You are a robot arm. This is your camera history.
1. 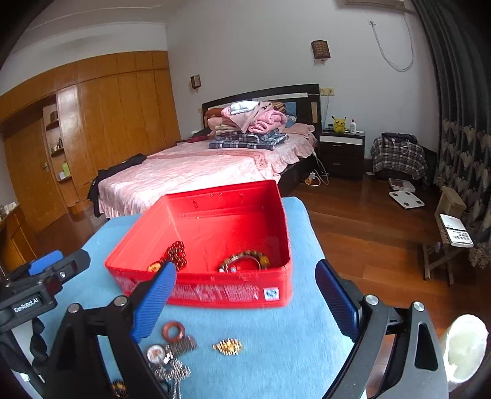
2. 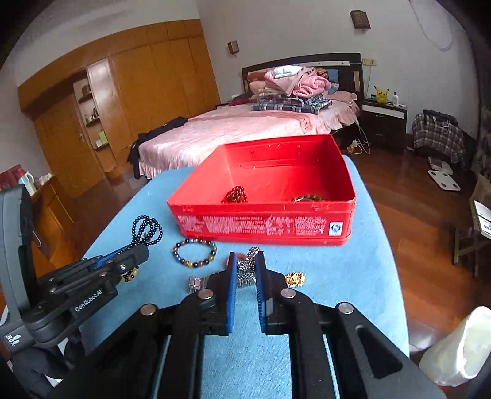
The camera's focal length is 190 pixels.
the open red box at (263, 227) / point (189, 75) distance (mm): 3723
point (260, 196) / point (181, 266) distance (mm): 179
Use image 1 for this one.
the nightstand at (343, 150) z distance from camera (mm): 1629
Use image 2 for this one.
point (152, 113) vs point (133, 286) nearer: point (133, 286)
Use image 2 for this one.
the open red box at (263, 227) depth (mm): 222
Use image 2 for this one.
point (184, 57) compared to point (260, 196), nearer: point (260, 196)
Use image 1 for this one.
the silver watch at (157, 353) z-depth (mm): 144
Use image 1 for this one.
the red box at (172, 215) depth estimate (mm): 405
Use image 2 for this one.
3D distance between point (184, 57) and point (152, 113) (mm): 1296
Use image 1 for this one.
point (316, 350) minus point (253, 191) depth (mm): -232
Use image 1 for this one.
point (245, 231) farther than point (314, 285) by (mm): 126
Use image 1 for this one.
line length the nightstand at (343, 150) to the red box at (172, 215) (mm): 1768
